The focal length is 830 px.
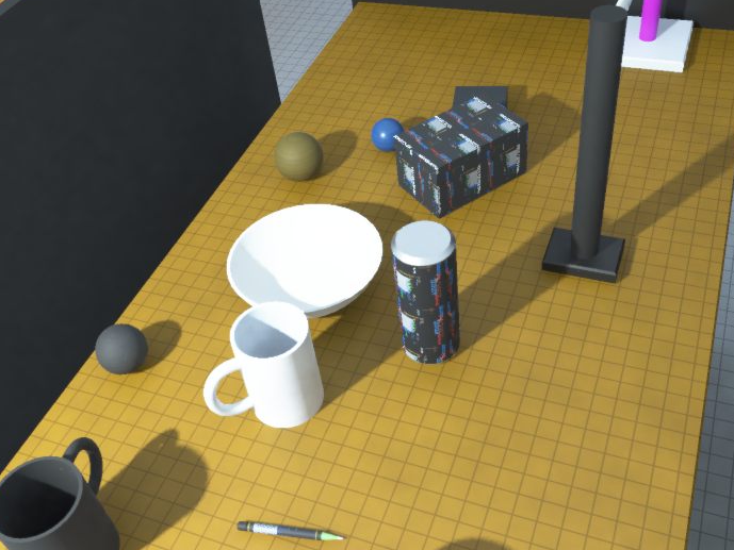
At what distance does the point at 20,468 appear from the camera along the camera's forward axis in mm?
620

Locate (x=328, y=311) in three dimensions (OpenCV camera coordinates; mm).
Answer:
(-36, 34, 771)

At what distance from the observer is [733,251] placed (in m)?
1.649

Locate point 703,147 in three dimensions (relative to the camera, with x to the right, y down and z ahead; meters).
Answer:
(0.375, -0.142, 0.935)

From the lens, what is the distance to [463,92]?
3.344 ft

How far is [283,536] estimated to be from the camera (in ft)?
2.141

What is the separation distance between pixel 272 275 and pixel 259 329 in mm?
142

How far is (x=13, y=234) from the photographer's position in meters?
0.937

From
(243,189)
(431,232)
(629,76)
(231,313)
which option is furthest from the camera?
(629,76)

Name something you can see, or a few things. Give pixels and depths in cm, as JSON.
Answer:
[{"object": "can", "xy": [427, 290], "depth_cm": 68.5}, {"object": "ball", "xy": [298, 156], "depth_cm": 92.8}]

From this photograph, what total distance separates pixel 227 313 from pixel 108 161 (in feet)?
1.182

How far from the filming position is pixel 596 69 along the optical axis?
66.7 centimetres

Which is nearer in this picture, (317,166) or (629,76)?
(317,166)

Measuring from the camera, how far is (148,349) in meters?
0.808

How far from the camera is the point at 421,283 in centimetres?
68.0

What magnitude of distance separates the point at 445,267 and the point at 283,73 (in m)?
1.745

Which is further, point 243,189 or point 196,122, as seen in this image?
point 196,122

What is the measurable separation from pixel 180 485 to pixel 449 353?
25.9 centimetres
